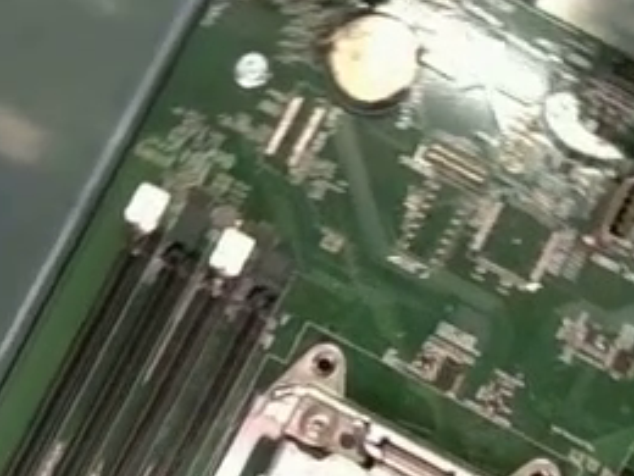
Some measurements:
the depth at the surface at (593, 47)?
Depth: 23.0 cm.
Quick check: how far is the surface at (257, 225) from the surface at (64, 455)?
That's roughly 6.8 cm.
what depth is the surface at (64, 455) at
Around 21.3 cm.
